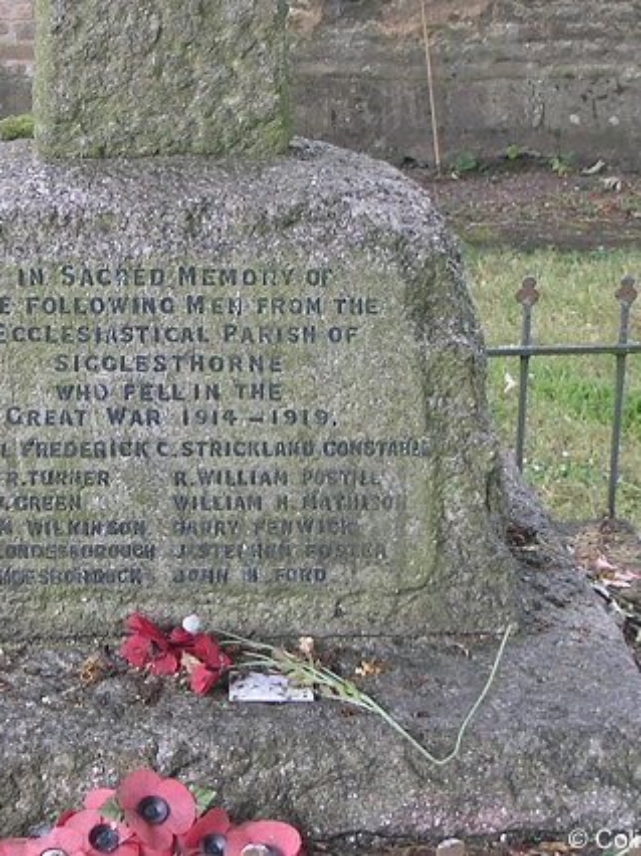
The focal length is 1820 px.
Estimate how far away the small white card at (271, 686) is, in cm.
336.7
